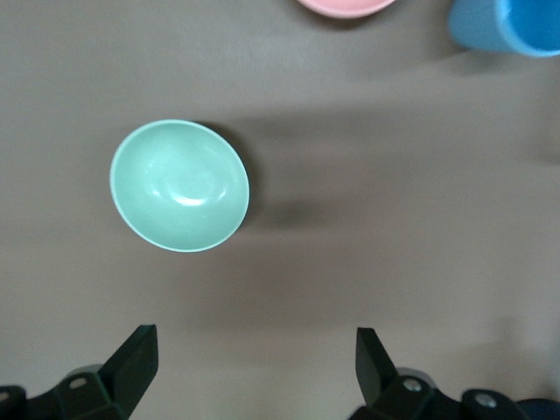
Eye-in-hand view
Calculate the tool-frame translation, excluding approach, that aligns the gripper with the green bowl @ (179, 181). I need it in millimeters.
left: 100, then up: 68
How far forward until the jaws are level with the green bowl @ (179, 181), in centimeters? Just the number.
22.0
